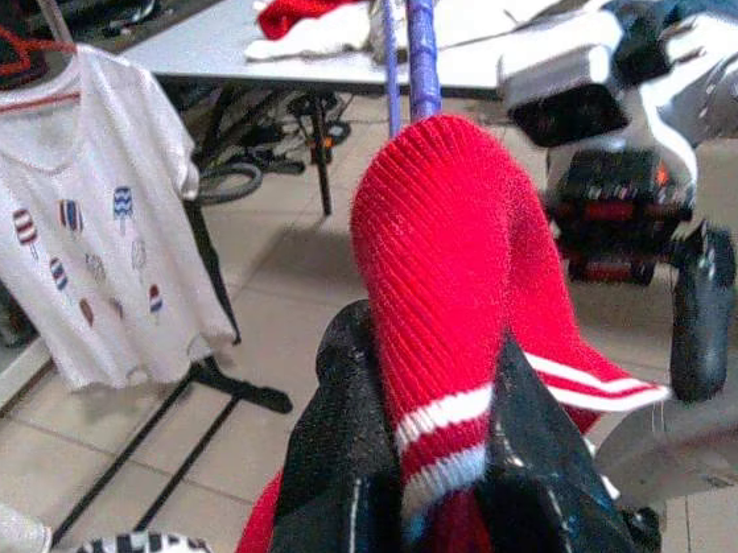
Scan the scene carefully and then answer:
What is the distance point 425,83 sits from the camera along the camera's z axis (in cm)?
9.8

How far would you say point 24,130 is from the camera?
0.741m

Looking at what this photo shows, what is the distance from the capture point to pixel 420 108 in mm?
93

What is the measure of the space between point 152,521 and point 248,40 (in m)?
0.895

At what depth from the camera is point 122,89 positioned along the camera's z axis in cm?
76.9

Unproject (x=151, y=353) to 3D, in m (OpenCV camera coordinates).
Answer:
(-0.401, 0.142, 0.983)

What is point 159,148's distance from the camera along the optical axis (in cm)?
83.6

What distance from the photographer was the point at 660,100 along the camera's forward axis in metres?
0.242

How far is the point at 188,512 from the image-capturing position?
1.001 m

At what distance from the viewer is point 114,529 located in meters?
0.984

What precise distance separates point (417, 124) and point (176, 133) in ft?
2.806

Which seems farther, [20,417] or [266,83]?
[20,417]

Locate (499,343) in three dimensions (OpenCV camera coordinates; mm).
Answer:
(16, 8, 65)

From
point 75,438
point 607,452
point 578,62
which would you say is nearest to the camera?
point 578,62

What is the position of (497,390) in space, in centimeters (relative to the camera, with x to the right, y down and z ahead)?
(1.5, 1.3, 6.0)

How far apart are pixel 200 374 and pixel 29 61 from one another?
2.333 feet

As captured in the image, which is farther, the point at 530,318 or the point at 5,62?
the point at 5,62

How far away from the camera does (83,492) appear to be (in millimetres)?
1038

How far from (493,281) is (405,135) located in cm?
2.2

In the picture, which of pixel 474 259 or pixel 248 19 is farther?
pixel 248 19

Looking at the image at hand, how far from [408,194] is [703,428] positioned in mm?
519

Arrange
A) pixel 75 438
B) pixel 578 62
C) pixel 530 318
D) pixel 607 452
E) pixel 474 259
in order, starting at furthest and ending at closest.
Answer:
1. pixel 75 438
2. pixel 607 452
3. pixel 578 62
4. pixel 530 318
5. pixel 474 259

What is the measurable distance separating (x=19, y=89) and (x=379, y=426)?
0.856 meters
